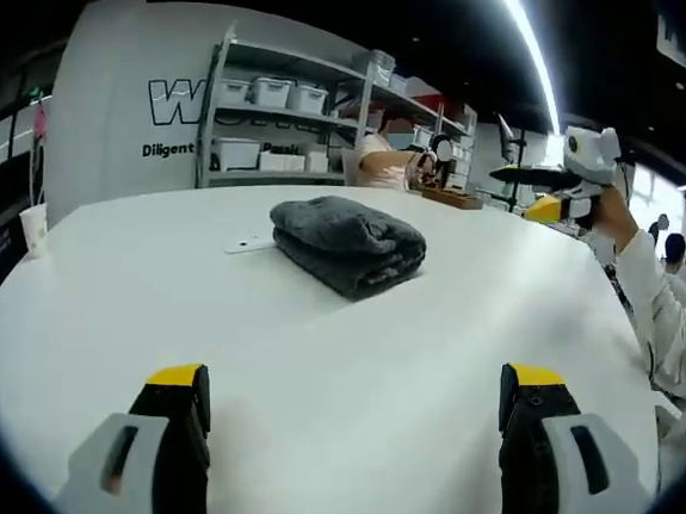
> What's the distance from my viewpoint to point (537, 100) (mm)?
approximately 3093 mm
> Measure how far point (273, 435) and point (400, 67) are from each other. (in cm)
approximately 461 cm
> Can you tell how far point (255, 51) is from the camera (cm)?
approximately 152 cm
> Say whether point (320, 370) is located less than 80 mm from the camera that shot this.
no
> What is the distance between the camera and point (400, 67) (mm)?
approximately 3235 mm
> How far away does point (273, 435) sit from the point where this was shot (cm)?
approximately 11 cm
